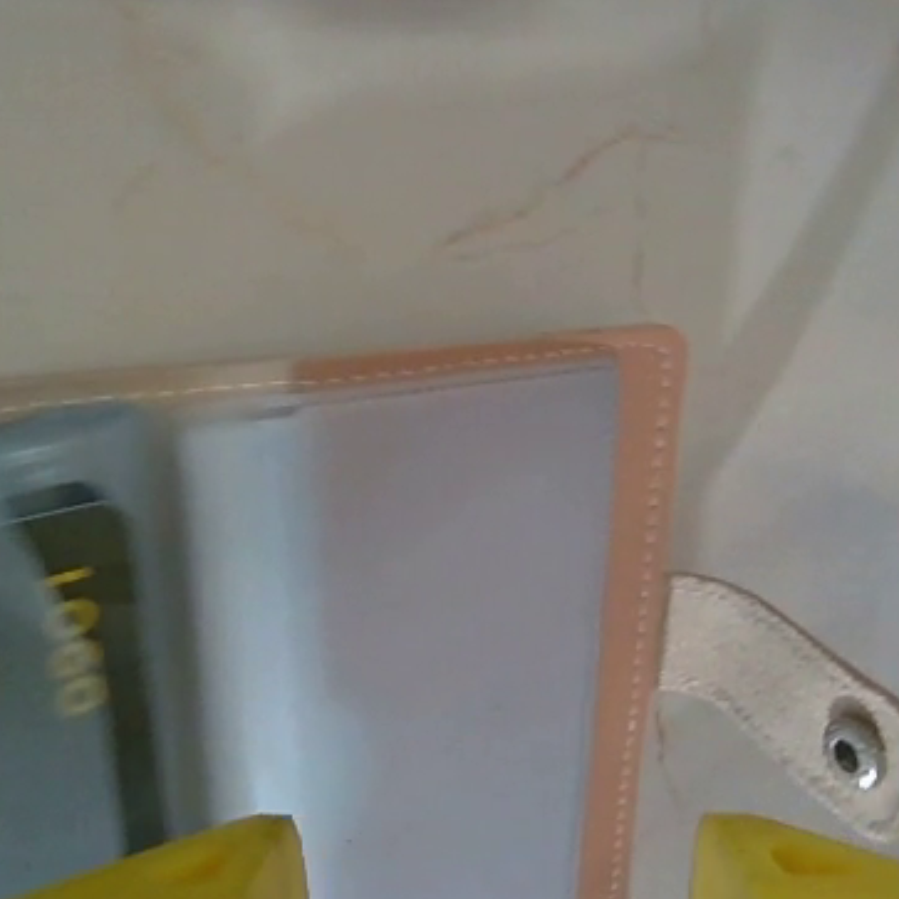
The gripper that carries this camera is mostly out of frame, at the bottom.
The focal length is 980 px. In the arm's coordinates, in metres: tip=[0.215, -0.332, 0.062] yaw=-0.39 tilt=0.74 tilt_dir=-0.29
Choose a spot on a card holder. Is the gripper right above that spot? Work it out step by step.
Card holder: pixel (432, 627)
Spot straight below the gripper: (312, 720)
Error right in the picture ≈ 0.020 m
Error up in the picture ≈ 0.005 m
Picture right, in the arm's axes = (cos(yaw), sin(yaw)) = (cos(-0.39), sin(-0.39)) = (0.925, -0.380)
Picture up, in the arm's axes = (-sin(yaw), cos(yaw)) = (0.380, 0.925)
Move = error right × picture right + error up × picture up = 0.020 × (0.925, -0.380) + 0.005 × (0.380, 0.925) = (0.020, -0.003) m
New position = tip + move = (0.215, -0.332) + (0.020, -0.003) = (0.235, -0.335) m
Distance to move = √(0.020² + (-0.003)²) = 0.02022 m
Lined up (within 0.02 m)? 0.02022 ≥ 0.02, so no
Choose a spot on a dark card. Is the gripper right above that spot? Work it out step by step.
Dark card: pixel (73, 652)
Spot straight below the gripper: (312, 720)
Error right in the picture ≈ -0.026 m
Error up in the picture ≈ 0.021 m
Picture right, in the arm's axes = (cos(yaw), sin(yaw)) = (cos(-0.39), sin(-0.39)) = (0.925, -0.380)
Picture up, in the arm's axes = (-sin(yaw), cos(yaw)) = (0.380, 0.925)
Move = error right × picture right + error up × picture up = -0.026 × (0.925, -0.380) + 0.021 × (0.380, 0.925) = (-0.016, 0.029) m
New position = tip + move = (0.215, -0.332) + (-0.016, 0.029) = (0.199, -0.303) m
Distance to move = √((-0.016)² + 0.029²) = 0.033 m
Lined up (within 0.02 m)? 0.033 ≥ 0.02, so no
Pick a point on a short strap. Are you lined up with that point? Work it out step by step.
Short strap: pixel (796, 707)
Spot straight below the gripper: (312, 720)
Error right in the picture ≈ 0.064 m
Error up in the picture ≈ -0.015 m
Picture right, in the arm's axes = (cos(yaw), sin(yaw)) = (cos(-0.39), sin(-0.39)) = (0.925, -0.380)
Picture up, in the arm's axes = (-sin(yaw), cos(yaw)) = (0.380, 0.925)
Move = error right × picture right + error up × picture up = 0.064 × (0.925, -0.380) + (-0.015) × (0.380, 0.925) = (0.054, -0.038) m
New position = tip + move = (0.215, -0.332) + (0.054, -0.038) = (0.269, -0.370) m
Distance to move = √(0.054² + (-0.038)²) = 0.066 m
Lined up (within 0.02 m)? 0.066 ≥ 0.02, so no
